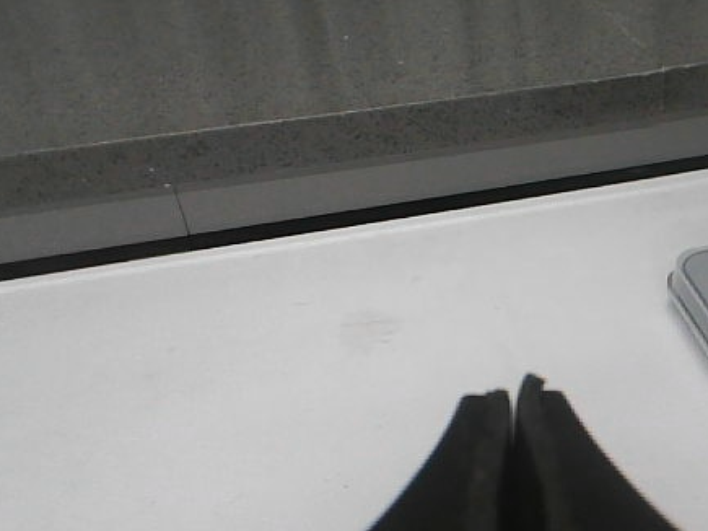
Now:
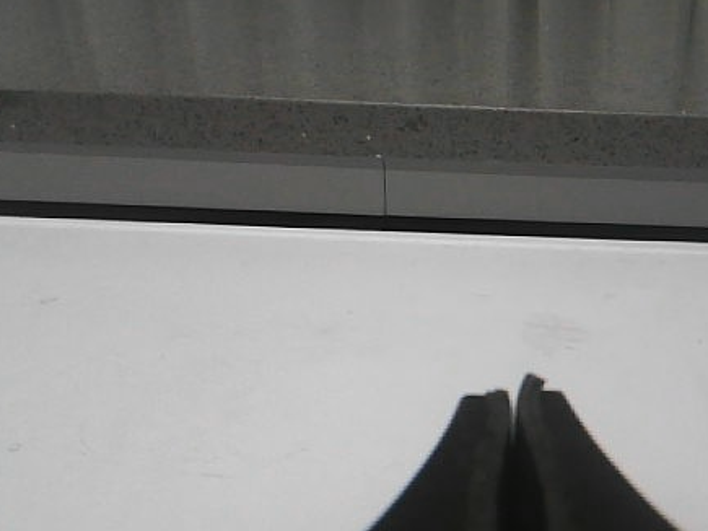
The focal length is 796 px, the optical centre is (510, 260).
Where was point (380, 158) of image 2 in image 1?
[169, 186]
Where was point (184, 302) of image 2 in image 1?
[2, 375]
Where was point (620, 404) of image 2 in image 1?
[432, 388]
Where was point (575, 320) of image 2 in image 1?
[386, 311]
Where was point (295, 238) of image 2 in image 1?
[101, 278]
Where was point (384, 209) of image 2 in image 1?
[187, 229]
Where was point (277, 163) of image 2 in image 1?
[64, 209]
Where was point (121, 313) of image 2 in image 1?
out of view
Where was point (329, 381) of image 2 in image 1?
[164, 428]
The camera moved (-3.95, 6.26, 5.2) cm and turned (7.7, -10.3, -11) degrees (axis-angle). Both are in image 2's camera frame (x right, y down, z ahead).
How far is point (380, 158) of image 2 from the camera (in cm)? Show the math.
Match in image 1: (169, 186)
Lens distortion: small
With the camera's turn undone = (169, 186) rotated by (-7.7, 10.3, 11) degrees = (338, 247)
Disparity in y = 247 - 158 = 89 px
Pixels from centre = 247 - 260 = -13 px
Depth = (focal length × move down - pixels from centre × move ahead) / disparity = (796 × 6.26 - (-13) × 5.2) / 89 = (4982.96 - (-67.6)) / 89 = 5050.56 / 89 = 56.7 cm
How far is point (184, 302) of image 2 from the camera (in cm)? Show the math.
Match in image 1: (2, 375)
Lens distortion: small
With the camera's turn undone = (2, 375) rotated by (-7.7, 10.3, 11) degrees = (155, 391)
Disparity in y = 391 - 302 = 89 px
Pixels from centre = 391 - 260 = 131 px
Depth = (focal length × move down - pixels from centre × move ahead) / disparity = (796 × 6.26 - 131 × 5.2) / 89 = (4982.96 - 681.2) / 89 = 4301.76 / 89 = 48.3 cm
